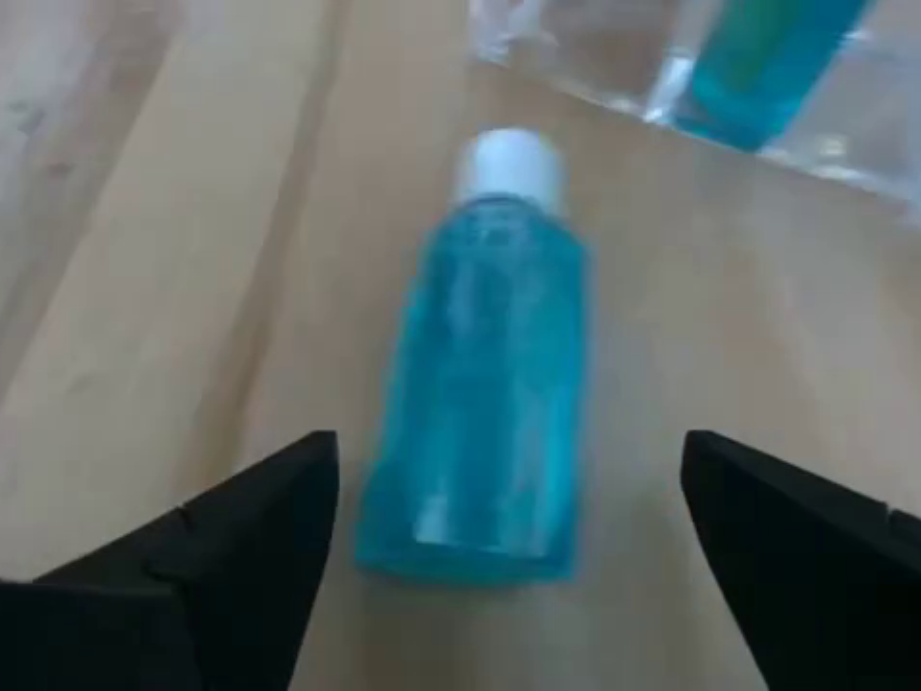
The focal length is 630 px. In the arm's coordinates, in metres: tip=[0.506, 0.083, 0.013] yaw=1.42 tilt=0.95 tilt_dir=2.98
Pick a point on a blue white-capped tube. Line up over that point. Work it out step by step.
Blue white-capped tube: at (476, 402)
Going straight down, the gripper lands at: (510, 455)
Offset right in the picture ≈ -0.006 m
Offset up in the picture ≈ 0.002 m
Picture right, in the arm's axes = (cos(yaw), sin(yaw)) = (cos(1.42), sin(1.42)) = (0.150, 0.989)
Picture up, in the arm's axes = (-sin(yaw), cos(yaw)) = (-0.989, 0.150)
Move = offset right · picture right + offset up · picture up = -0.006 · (0.150, 0.989) + 0.002 · (-0.989, 0.150) = (-0.003, -0.006) m
Target = tip + move = (0.506, 0.083) + (-0.003, -0.006) = (0.503, 0.077) m
Distance to move = √((-0.003)² + (-0.006)²) = 0.007 m
Already lined up (within 0.02 m)? 0.007 < 0.02, so yes
